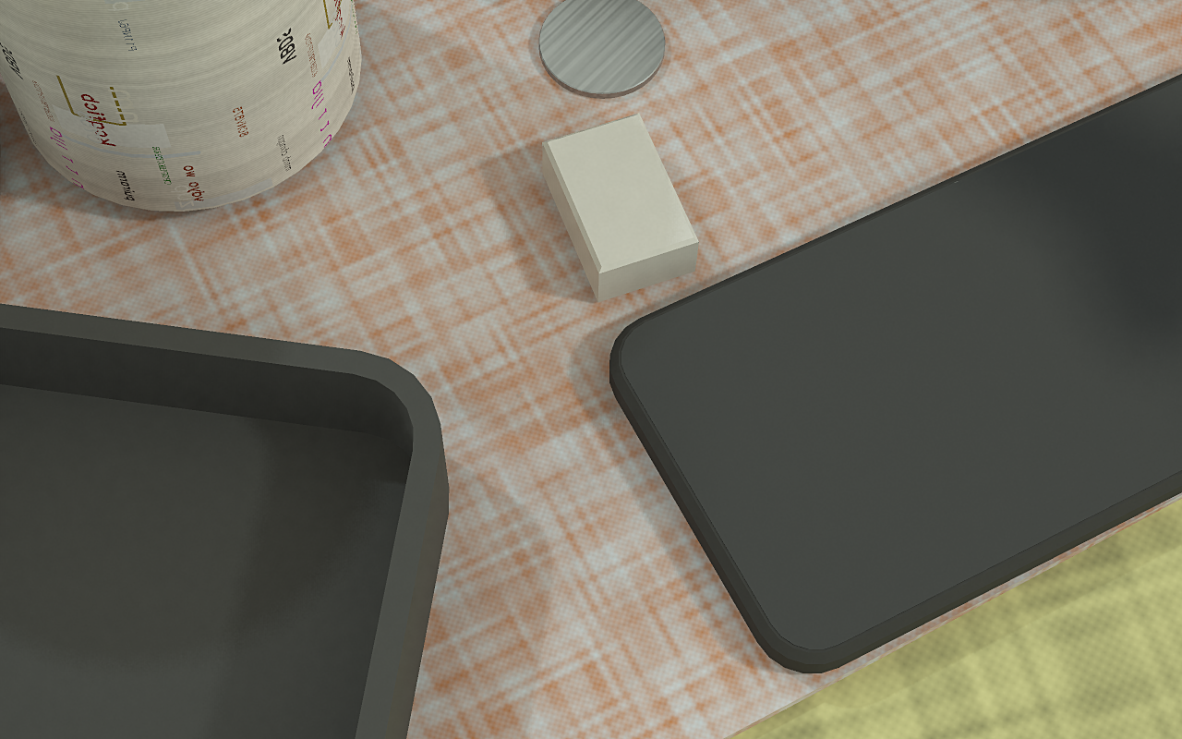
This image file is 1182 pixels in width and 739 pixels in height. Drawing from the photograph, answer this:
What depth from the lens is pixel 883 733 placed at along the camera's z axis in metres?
0.315

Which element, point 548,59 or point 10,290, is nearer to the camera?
point 10,290

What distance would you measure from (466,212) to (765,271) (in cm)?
5.9

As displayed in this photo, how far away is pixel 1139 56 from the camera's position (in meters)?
0.377

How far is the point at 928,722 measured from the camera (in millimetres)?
316

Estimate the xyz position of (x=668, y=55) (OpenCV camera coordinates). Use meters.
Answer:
(0.015, -0.063, 0.375)

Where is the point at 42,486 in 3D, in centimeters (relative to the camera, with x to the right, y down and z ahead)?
(-9.6, 2.0, 32.8)

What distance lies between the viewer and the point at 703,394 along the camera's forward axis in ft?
1.088

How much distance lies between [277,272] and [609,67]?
77 mm

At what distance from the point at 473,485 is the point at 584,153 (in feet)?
0.217

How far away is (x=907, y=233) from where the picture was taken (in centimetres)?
34.7

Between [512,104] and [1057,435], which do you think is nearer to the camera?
[1057,435]

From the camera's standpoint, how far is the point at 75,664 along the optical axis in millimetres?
313

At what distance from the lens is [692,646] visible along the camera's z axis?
319 millimetres

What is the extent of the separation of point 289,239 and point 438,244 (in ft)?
0.092

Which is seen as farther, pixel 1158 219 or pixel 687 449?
pixel 1158 219

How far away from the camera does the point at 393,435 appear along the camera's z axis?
0.329 m
